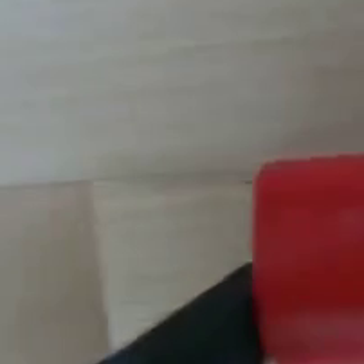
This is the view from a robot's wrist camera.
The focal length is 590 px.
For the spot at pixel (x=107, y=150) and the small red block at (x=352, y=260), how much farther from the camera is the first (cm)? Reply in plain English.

The extra depth of the spot at pixel (x=107, y=150) over the small red block at (x=352, y=260) is 3.9 centimetres.

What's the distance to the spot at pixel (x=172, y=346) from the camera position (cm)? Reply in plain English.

The z-distance from the camera to the spot at pixel (x=172, y=346) is 7.1 centimetres.

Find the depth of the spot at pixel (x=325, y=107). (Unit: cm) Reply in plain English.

Measured from the camera, the spot at pixel (x=325, y=107) is 10.2 centimetres away.

